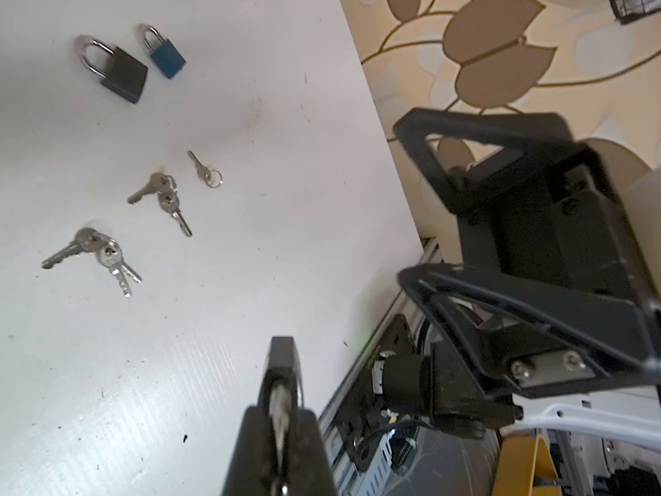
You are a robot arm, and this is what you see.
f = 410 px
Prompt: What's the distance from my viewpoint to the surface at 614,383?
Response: 17.2 cm

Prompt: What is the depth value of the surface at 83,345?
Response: 25.4 cm

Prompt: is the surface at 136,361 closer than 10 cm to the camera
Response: no

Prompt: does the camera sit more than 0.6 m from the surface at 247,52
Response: no

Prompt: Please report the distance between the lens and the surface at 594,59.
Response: 56.5 cm

